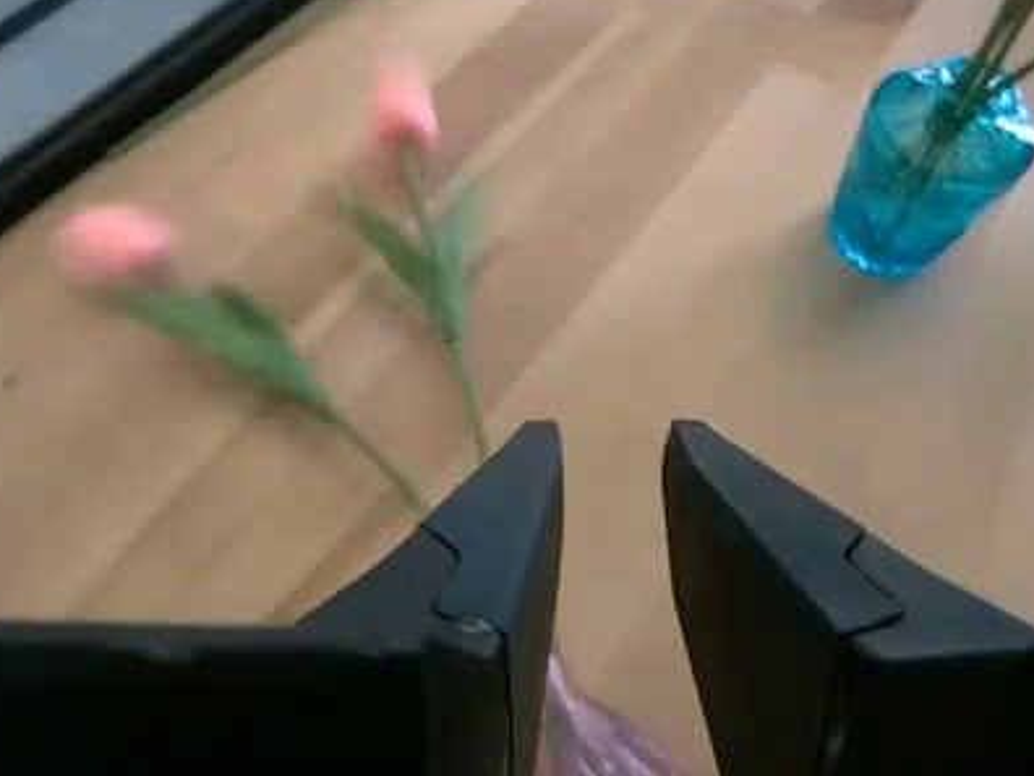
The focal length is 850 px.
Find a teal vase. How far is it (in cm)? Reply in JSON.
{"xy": [936, 163], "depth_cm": 34.8}
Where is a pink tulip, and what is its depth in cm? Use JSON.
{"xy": [118, 241], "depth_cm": 41.5}
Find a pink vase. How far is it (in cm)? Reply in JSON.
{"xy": [583, 722], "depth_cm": 31.3}
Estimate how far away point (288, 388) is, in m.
0.379
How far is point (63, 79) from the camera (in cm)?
165.6
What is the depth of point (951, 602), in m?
0.061
